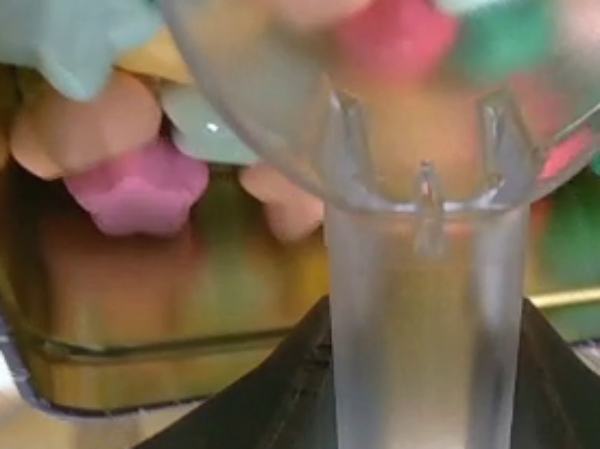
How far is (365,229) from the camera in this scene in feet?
0.325

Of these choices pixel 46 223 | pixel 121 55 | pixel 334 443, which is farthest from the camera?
pixel 46 223

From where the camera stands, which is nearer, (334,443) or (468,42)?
(468,42)

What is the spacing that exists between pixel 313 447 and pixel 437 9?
0.046m

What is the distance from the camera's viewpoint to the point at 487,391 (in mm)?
107

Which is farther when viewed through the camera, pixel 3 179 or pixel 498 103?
pixel 3 179

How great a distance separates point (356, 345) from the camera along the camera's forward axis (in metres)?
0.107

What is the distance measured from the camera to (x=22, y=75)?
0.450 ft

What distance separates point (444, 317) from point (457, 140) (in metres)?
0.023

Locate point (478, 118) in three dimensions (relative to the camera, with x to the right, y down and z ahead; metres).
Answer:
(0.019, -0.011, 0.091)

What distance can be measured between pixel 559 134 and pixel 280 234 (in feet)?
0.263

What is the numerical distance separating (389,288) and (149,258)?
0.069 metres

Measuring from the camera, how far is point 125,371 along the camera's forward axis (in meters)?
0.155

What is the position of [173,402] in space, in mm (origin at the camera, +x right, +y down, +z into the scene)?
(-21, 31, 154)

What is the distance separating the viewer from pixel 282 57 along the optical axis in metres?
0.089

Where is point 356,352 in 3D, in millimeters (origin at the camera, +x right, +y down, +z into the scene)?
(7, 16, 107)

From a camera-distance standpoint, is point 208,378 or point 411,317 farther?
point 208,378

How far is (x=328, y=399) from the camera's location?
103 millimetres

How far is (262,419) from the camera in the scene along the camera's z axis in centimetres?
9.2

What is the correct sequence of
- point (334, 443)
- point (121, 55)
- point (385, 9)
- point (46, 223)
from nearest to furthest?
point (385, 9) < point (334, 443) < point (121, 55) < point (46, 223)

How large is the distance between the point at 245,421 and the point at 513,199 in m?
0.038

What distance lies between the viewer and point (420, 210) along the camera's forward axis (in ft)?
0.316
